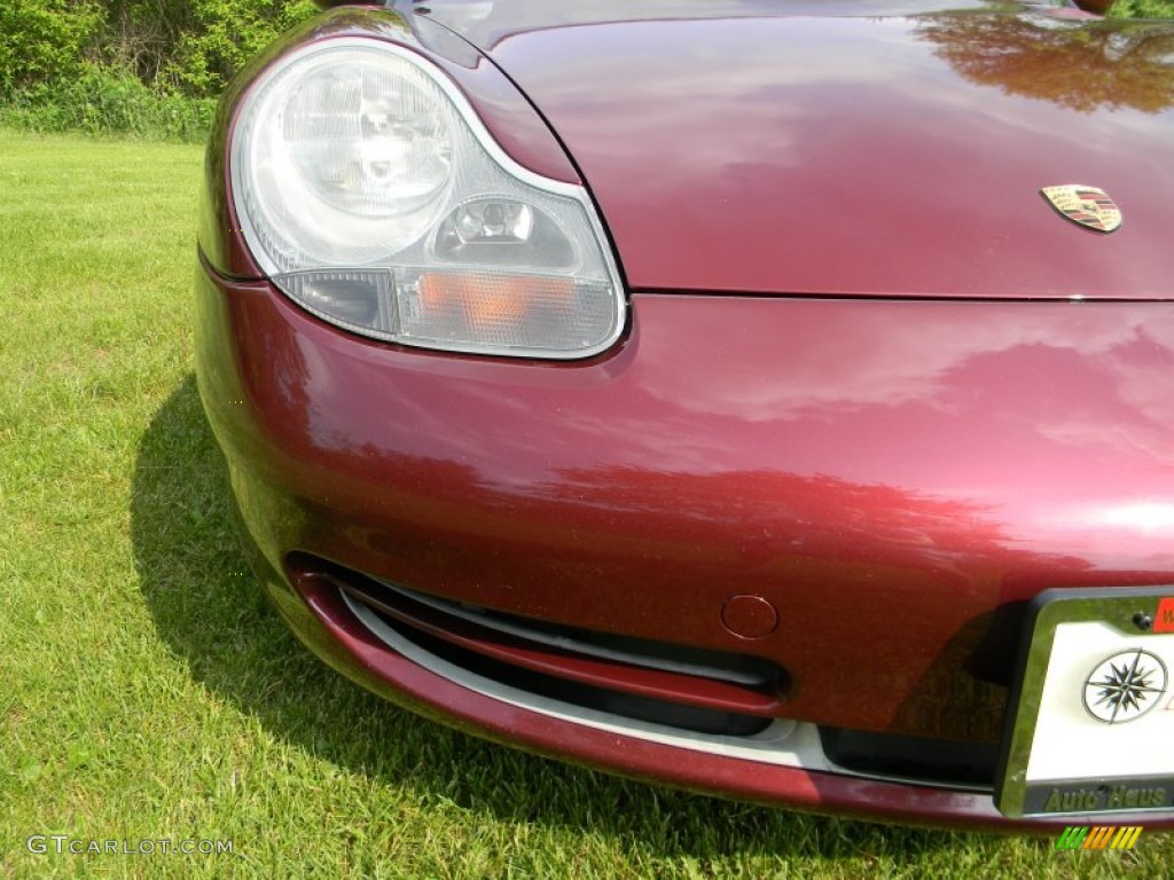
Compute the norm of the vector from the headlight housing at <413, 210> to the surface at <682, 416>. Give it in m.
Estimated: 0.35 m.

Am I right that the surface at <587, 118> is closer to the camera than the surface at <772, 558>, or not? Answer yes or no.
No.

I want to know how far the headlight housing is from the camera. Give it in m.
The depth is 1.37 m.

From the camera, how far is the surface at <485, 277> in m?
The depth is 1.32 m.

I'd like the distance from the camera to the surface at <682, 416>. Give it in m.
1.20 m from the camera.

Please give distance of the surface at <772, 558> from the surface at <485, 277>. Give it in m.
Just about 0.37 m.

